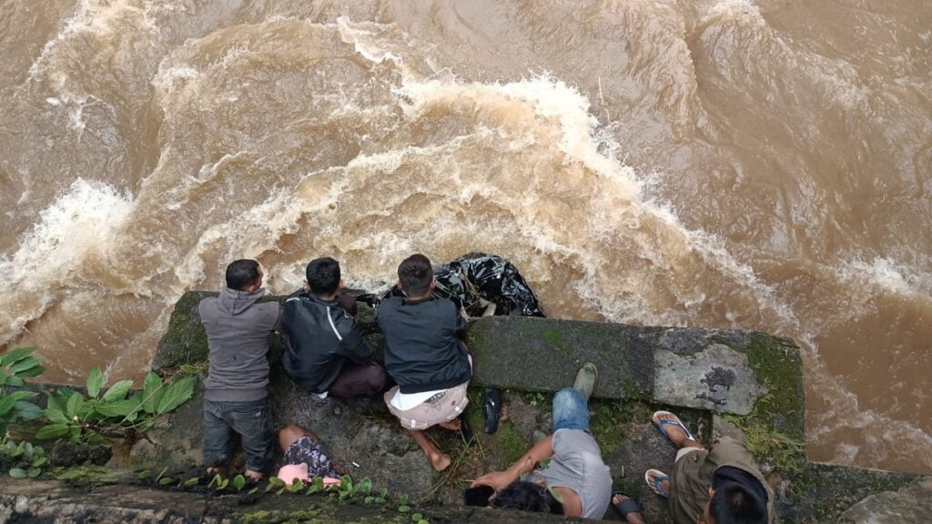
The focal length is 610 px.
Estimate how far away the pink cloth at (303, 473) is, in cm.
341.6
